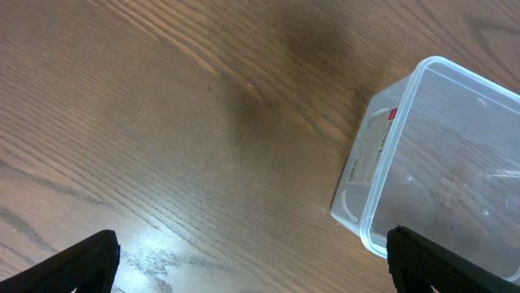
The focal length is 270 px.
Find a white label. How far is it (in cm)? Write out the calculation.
Position in the image: (366, 163)
Edges: (358, 183), (385, 110)
Size in the image = √((385 − 358)² + (183 − 110)²) = 78 px
Actual size ≈ 7.8 cm
Depth = focal length × actual size ÷ size in the image = 270 × 7.8 ÷ 78 = 27.0 cm
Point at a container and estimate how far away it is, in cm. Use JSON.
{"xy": [431, 181], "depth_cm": 33.9}
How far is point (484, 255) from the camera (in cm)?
34.4
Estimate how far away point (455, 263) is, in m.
0.066
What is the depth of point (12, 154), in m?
0.269
